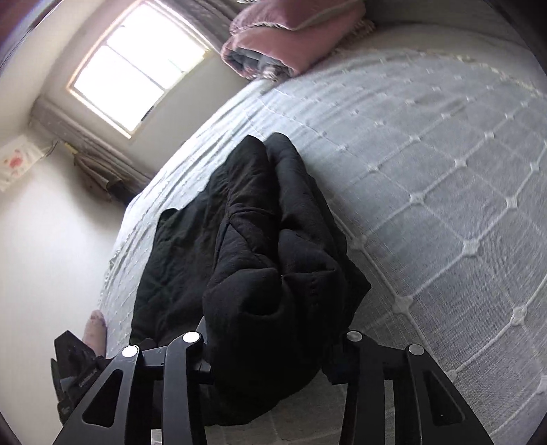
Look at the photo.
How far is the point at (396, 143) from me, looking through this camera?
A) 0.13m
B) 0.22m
B

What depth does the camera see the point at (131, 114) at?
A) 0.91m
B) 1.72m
B

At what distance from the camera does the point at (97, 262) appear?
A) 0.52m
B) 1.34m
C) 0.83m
B

